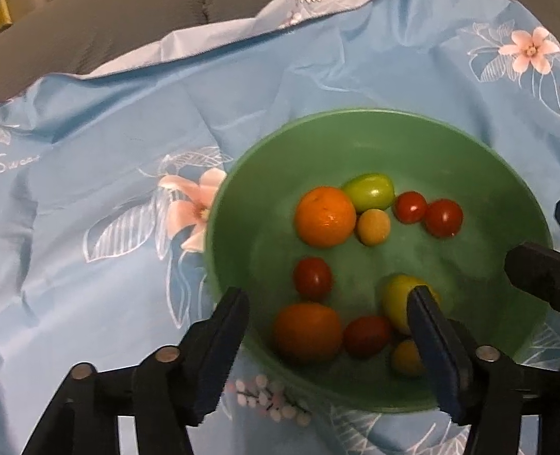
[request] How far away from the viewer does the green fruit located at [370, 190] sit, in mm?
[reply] about 239 mm
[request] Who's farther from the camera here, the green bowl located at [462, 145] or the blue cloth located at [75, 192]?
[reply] the blue cloth
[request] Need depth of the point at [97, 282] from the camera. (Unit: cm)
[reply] about 23.7 cm
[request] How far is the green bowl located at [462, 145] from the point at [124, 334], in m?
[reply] about 0.295 m
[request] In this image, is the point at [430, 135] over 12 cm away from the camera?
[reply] yes
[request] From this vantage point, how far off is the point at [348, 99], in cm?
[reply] about 35.9 cm
